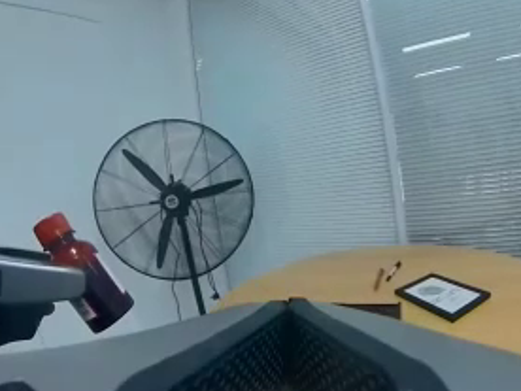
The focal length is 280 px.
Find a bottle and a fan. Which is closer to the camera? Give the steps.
Bottle: pixel (106, 301), depth: about 18.8 cm
Fan: pixel (174, 201), depth: about 123.3 cm
Depths: 18.8 < 123.3
Closer to the camera: bottle
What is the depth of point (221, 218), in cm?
136.4
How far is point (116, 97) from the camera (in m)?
1.442
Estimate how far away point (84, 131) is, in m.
1.285
